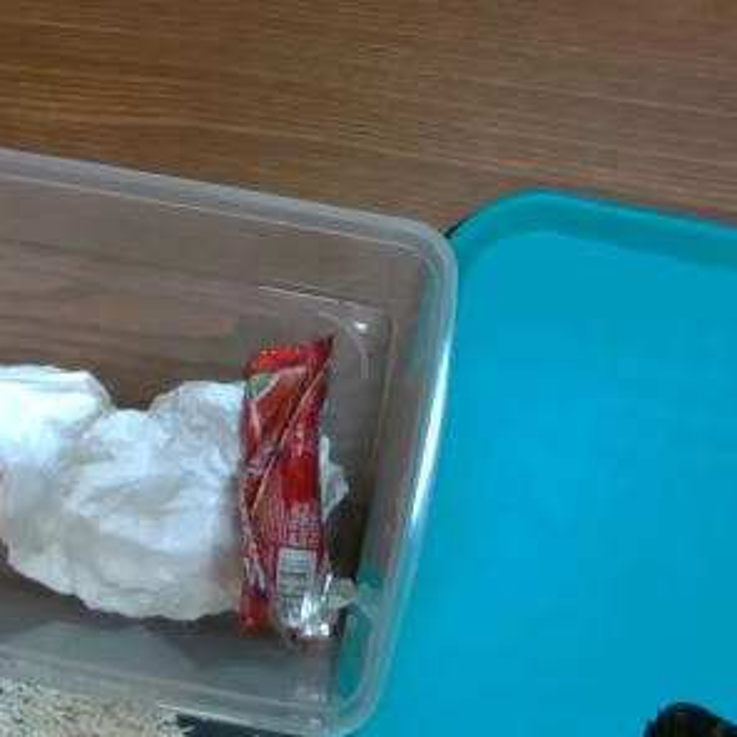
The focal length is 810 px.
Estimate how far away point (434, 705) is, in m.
0.373
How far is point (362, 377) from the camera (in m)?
0.379
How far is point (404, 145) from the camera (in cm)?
38.3
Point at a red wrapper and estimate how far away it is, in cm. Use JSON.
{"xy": [290, 372], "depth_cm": 36.0}
